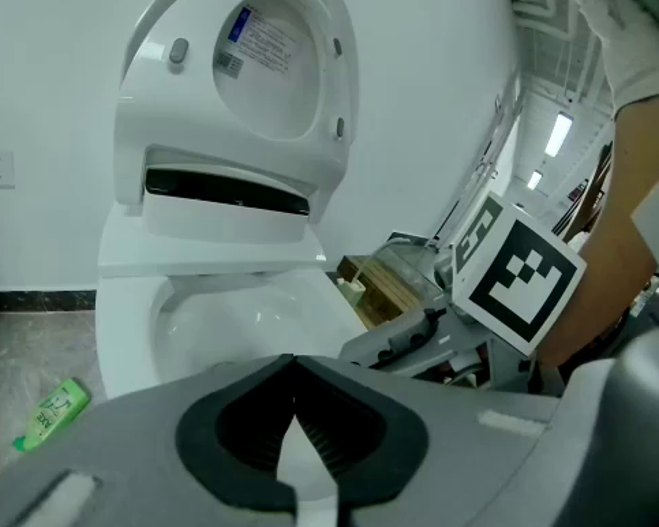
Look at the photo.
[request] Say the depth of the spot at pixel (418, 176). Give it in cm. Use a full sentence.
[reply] The depth at the spot at pixel (418, 176) is 111.7 centimeters.
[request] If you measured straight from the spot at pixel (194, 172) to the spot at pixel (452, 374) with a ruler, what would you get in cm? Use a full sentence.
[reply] The real-world distance between the spot at pixel (194, 172) and the spot at pixel (452, 374) is approximately 37.3 centimeters.
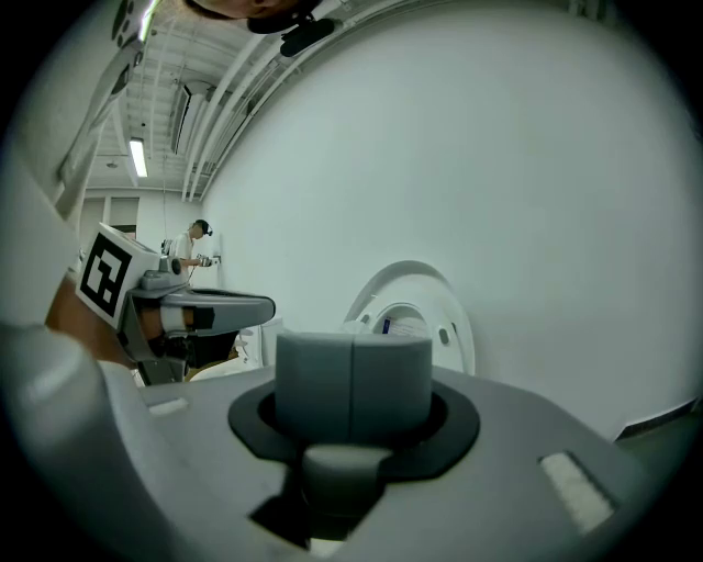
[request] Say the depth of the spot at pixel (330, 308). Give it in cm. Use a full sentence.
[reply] The depth at the spot at pixel (330, 308) is 73.6 centimeters.
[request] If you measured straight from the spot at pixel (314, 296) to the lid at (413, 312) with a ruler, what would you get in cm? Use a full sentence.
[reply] The real-world distance between the spot at pixel (314, 296) and the lid at (413, 312) is approximately 49.5 centimeters.
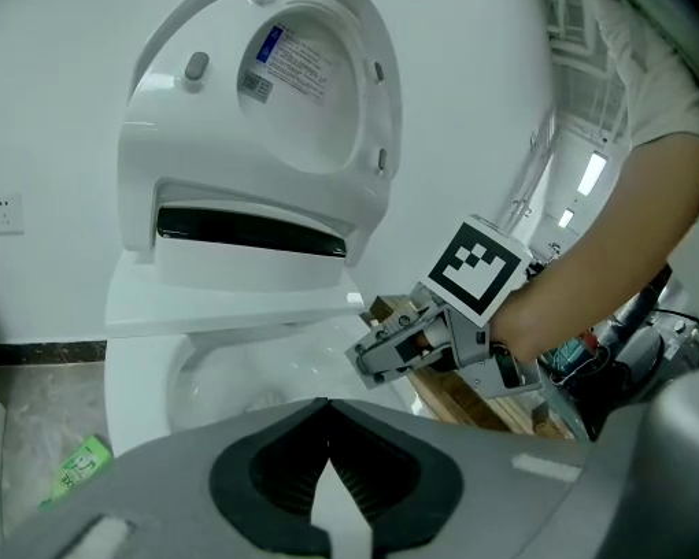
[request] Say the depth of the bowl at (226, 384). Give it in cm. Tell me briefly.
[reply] The depth at the bowl at (226, 384) is 28.7 centimeters.
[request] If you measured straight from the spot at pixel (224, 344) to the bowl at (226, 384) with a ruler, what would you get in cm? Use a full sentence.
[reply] The real-world distance between the spot at pixel (224, 344) and the bowl at (226, 384) is approximately 7.0 centimeters.
